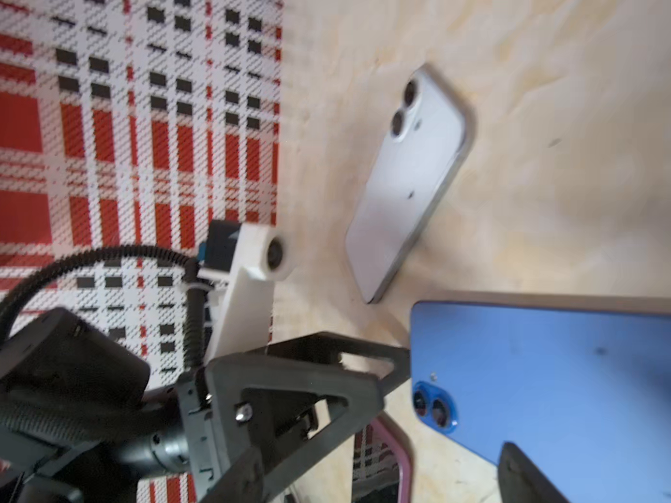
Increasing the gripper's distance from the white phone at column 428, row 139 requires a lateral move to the left.
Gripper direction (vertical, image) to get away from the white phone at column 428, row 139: down.
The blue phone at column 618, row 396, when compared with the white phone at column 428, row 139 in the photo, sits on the right.
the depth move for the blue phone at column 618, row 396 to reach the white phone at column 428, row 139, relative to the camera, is farther
